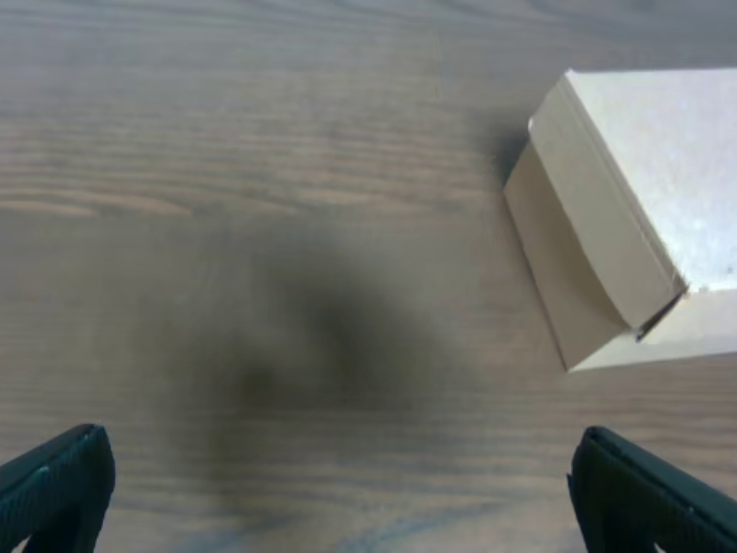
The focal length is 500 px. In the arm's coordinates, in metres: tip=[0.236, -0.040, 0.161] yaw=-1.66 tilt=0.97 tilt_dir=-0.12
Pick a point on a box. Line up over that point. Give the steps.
Box: pixel (667, 185)
Going straight down, the gripper lands at: (314, 517)
Offset right in the picture: about 0.150 m
Offset up in the picture: about 0.128 m
Picture right, in the arm's axes = (cos(yaw), sin(yaw)) = (cos(-1.66), sin(-1.66)) = (-0.089, -0.996)
Picture up, in the arm's axes = (-sin(yaw), cos(yaw)) = (0.996, -0.089)
Move = offset right * picture right + offset up * picture up = 0.150 * (-0.089, -0.996) + 0.128 * (0.996, -0.089) = (0.114, -0.161) m
Target = tip + move = (0.236, -0.040) + (0.114, -0.161) = (0.350, -0.201) m
Distance to move = sqrt(0.114^2 + (-0.161)^2) = 0.197 m
Lined up to begin with (within 0.02 m)? 0.197 >= 0.02, so no
